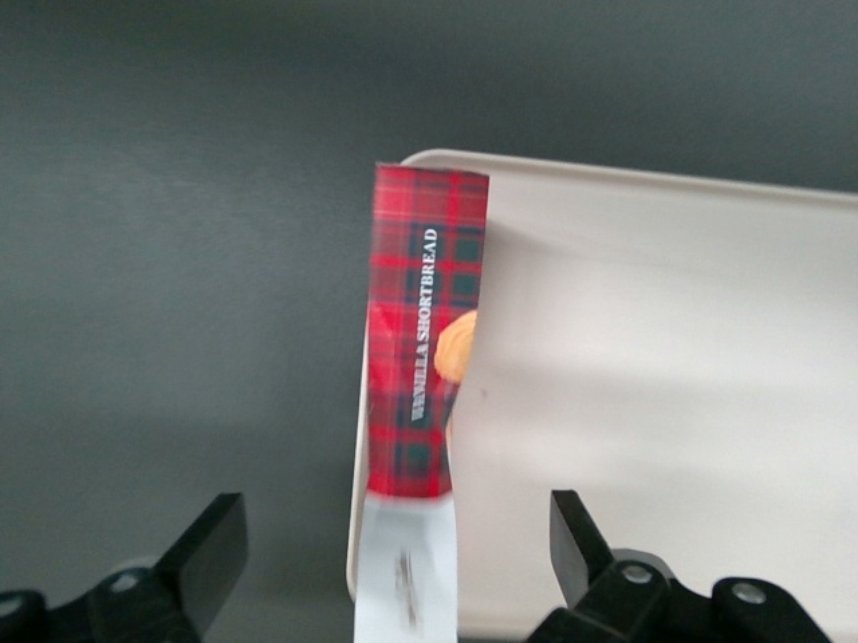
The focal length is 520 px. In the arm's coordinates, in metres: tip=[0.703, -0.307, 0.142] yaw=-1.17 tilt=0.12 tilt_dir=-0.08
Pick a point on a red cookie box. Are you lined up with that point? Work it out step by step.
Red cookie box: at (425, 350)
Where the gripper would land: (395, 461)
Offset right in the image ≈ 0.012 m
Offset up in the image ≈ 0.043 m
Image right, in the arm's axes = (cos(yaw), sin(yaw)) = (cos(-1.17), sin(-1.17)) = (0.390, -0.921)
Image up, in the arm's axes = (-sin(yaw), cos(yaw)) = (0.921, 0.390)
Move = offset right * image right + offset up * image up = 0.012 * (0.390, -0.921) + 0.043 * (0.921, 0.390) = (0.044, 0.006) m
Target = tip + move = (0.703, -0.307) + (0.044, 0.006) = (0.747, -0.301) m
Distance to move = sqrt(0.044^2 + 0.006^2) = 0.044 m
Lined up (within 0.02 m)? 0.044 >= 0.02, so no
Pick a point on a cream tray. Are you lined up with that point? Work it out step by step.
Cream tray: at (669, 377)
Where the gripper would land: (395, 461)
Offset right in the image ≈ 0.155 m
Offset up in the image ≈ 0.016 m
Image right, in the arm's axes = (cos(yaw), sin(yaw)) = (cos(-1.17), sin(-1.17)) = (0.390, -0.921)
Image up, in the arm's axes = (-sin(yaw), cos(yaw)) = (0.921, 0.390)
Move = offset right * image right + offset up * image up = 0.155 * (0.390, -0.921) + 0.016 * (0.921, 0.390) = (0.075, -0.137) m
Target = tip + move = (0.703, -0.307) + (0.075, -0.137) = (0.778, -0.444) m
Distance to move = sqrt(0.075^2 + (-0.137)^2) = 0.156 m
Lined up (within 0.02 m)? 0.156 >= 0.02, so no
